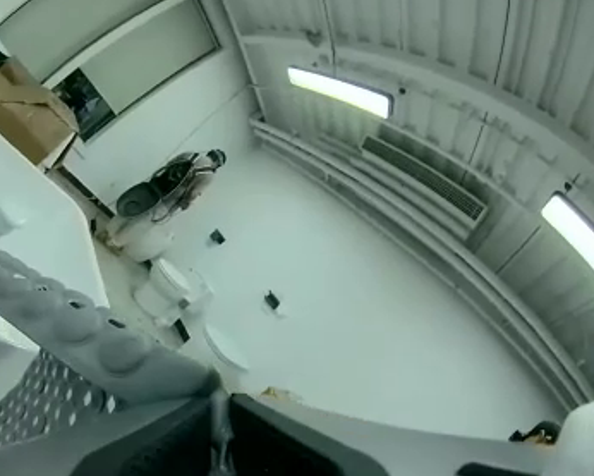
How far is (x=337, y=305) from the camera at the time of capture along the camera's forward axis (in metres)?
2.598

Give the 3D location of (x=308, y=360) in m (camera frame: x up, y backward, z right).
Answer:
(-1.133, -2.320, 0.146)

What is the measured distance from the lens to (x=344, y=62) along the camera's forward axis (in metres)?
2.286

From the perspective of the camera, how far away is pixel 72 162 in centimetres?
228.8

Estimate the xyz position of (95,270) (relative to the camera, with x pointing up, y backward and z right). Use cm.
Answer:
(-8.0, -57.3, -55.5)

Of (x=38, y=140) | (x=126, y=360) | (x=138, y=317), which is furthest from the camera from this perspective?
(x=138, y=317)

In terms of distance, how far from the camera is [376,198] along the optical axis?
283.6 centimetres

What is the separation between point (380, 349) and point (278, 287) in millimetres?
1175

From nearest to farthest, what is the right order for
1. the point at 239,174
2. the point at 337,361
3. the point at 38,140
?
the point at 38,140 → the point at 337,361 → the point at 239,174

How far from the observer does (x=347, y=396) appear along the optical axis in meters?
2.116

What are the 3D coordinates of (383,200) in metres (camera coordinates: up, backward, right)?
(0.396, -2.798, 0.905)

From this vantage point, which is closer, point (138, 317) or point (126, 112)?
point (138, 317)

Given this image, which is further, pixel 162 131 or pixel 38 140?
pixel 162 131

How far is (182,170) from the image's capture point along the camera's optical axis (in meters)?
2.341

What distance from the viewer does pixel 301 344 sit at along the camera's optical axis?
2.404 meters

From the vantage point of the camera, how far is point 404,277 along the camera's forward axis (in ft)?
8.846

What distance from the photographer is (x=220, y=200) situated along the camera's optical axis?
3.539 m

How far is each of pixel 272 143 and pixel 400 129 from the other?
81.54 inches

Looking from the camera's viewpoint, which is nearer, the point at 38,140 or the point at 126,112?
the point at 38,140

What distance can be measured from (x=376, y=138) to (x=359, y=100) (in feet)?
1.647

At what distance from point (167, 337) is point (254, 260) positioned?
131.1 centimetres

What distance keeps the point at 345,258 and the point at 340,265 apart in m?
0.098

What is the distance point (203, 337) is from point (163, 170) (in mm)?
1657
